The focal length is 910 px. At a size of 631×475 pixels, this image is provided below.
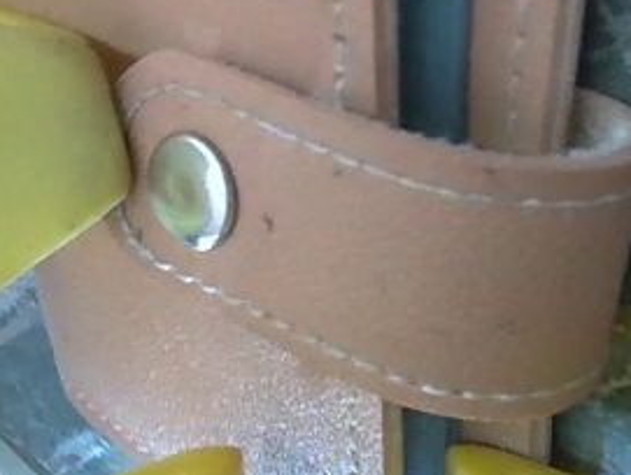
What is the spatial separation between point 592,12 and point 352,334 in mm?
31

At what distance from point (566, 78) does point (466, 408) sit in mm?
26

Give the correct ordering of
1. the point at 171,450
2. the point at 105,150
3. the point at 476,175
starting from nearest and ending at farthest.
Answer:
the point at 476,175, the point at 105,150, the point at 171,450

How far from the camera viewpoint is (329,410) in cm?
8.9

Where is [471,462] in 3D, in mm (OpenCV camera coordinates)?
(15, 21, 86)

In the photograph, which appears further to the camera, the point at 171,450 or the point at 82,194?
the point at 171,450

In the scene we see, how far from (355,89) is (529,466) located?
0.134 feet

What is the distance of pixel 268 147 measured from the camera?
0.228 ft

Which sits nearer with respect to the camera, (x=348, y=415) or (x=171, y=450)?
(x=348, y=415)

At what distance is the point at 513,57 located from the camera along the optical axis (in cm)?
6.4

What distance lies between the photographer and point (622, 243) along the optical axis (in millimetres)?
65

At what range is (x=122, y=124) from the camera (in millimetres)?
83

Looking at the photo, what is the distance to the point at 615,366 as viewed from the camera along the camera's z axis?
81mm

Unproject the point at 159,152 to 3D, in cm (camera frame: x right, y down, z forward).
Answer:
(-1.3, -0.7, 7.9)

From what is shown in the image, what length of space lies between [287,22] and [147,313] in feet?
0.163

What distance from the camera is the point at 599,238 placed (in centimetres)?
6.3

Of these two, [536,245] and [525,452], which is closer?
[536,245]

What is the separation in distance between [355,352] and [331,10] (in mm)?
27

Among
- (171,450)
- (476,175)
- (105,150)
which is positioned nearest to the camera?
(476,175)

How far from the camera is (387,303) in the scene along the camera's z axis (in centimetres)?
6.8

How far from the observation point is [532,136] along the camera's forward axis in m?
0.066

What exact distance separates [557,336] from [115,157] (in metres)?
0.041

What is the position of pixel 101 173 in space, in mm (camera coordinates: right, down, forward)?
(-19, -6, 80)
